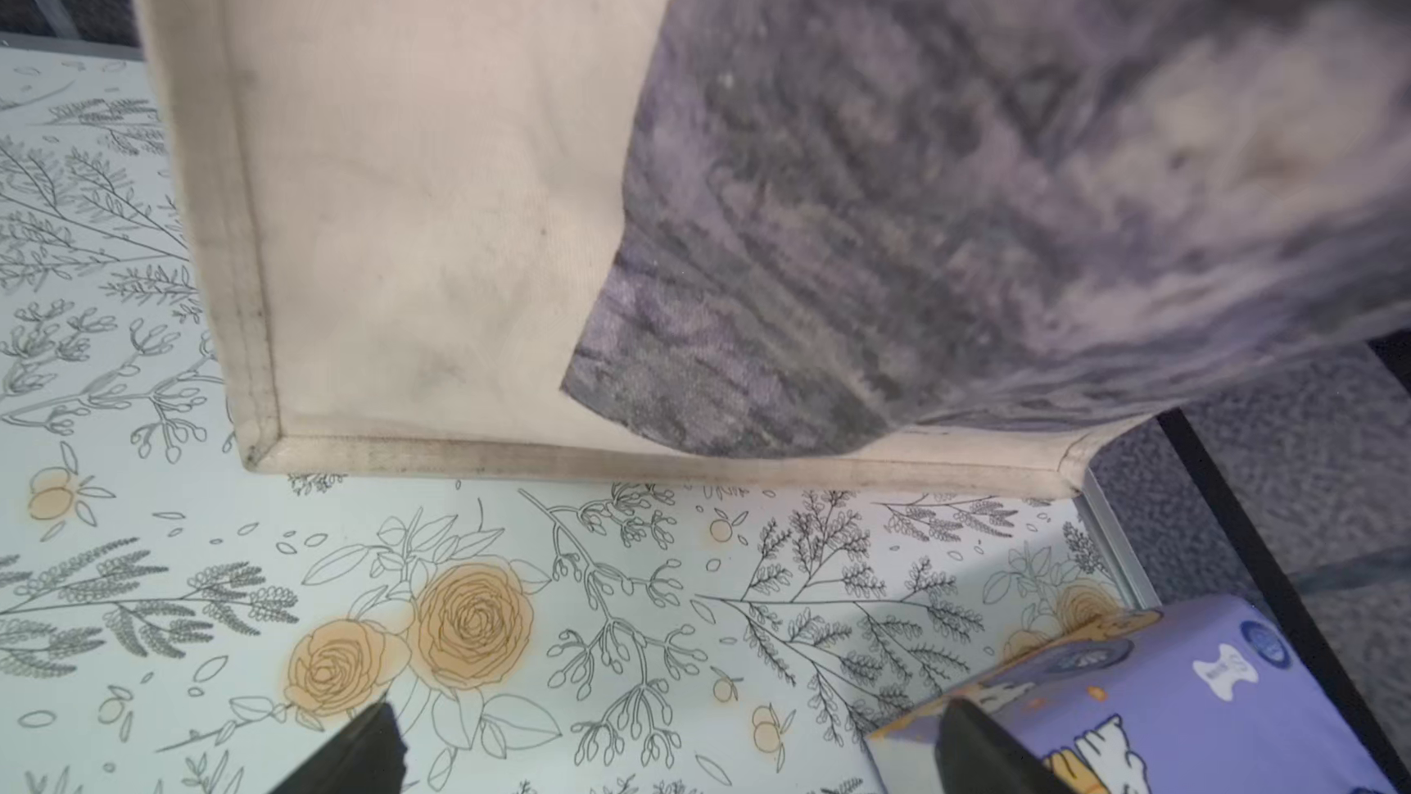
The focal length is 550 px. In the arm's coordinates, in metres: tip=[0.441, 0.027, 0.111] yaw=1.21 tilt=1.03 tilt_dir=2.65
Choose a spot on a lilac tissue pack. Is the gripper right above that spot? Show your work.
Lilac tissue pack: at (1196, 738)
Spot straight below the gripper: (600, 755)
Offset right in the image: about 0.161 m
Offset up in the image: about 0.003 m
Image right, in the arm's axes = (cos(yaw), sin(yaw)) = (cos(1.21), sin(1.21)) = (0.353, 0.936)
Image up, in the arm's axes = (-sin(yaw), cos(yaw)) = (-0.936, 0.353)
Move = offset right * image right + offset up * image up = 0.161 * (0.353, 0.936) + 0.003 * (-0.936, 0.353) = (0.054, 0.152) m
New position = tip + move = (0.441, 0.027) + (0.054, 0.152) = (0.495, 0.179) m
Length of the move = sqrt(0.054^2 + 0.152^2) = 0.161 m
Lined up (within 0.02 m)? 0.161 >= 0.02, so no
